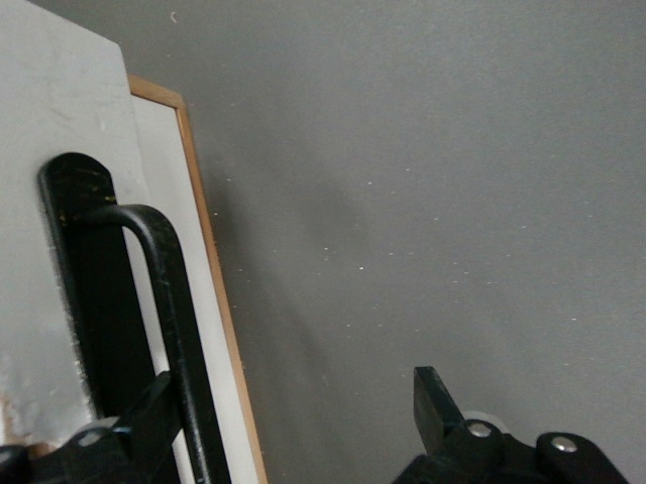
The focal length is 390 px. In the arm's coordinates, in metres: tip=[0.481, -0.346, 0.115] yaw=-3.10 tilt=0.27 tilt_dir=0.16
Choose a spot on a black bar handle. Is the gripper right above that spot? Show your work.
Black bar handle: at (173, 333)
Going straight down, the gripper lands at: (358, 310)
Gap right in the picture ≈ -0.029 m
Gap up in the picture ≈ 0.038 m (measured parallel to the ground, though from here the point appears below the landing spot)
Picture right, in the arm's axes = (cos(yaw), sin(yaw)) = (cos(-3.10), sin(-3.10)) = (-0.999, -0.042)
Picture up, in the arm's axes = (-sin(yaw), cos(yaw)) = (0.042, -0.999)
Move = gap right · picture right + gap up · picture up = -0.029 · (-0.999, -0.042) + 0.038 · (0.042, -0.999) = (0.031, -0.037) m
New position = tip + move = (0.481, -0.346) + (0.031, -0.037) = (0.512, -0.383) m
Length of the move = √(0.031² + (-0.037)²) = 0.048 m
Lined up (within 0.02 m)? 0.048 ≥ 0.02, so no
